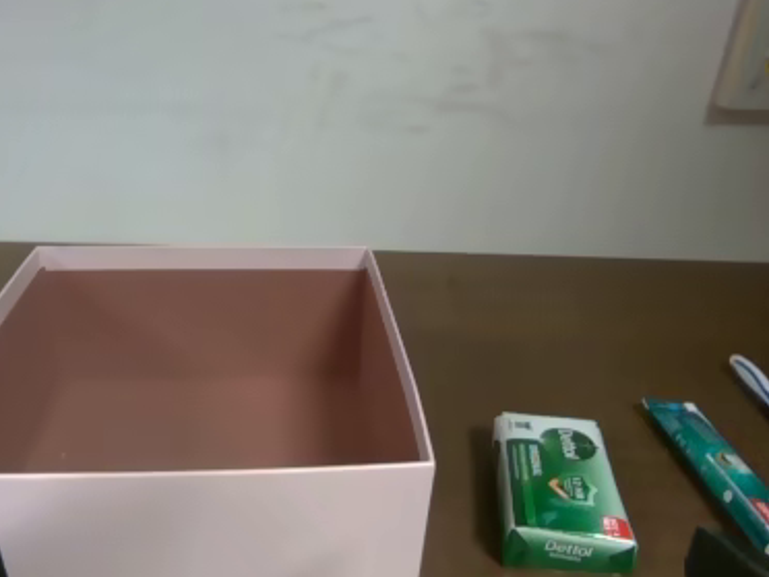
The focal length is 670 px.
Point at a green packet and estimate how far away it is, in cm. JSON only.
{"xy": [563, 507], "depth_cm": 30.7}
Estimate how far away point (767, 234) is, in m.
0.62
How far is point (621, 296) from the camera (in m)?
0.56
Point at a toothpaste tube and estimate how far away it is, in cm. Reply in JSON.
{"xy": [732, 482], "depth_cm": 33.8}
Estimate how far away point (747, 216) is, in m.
0.61
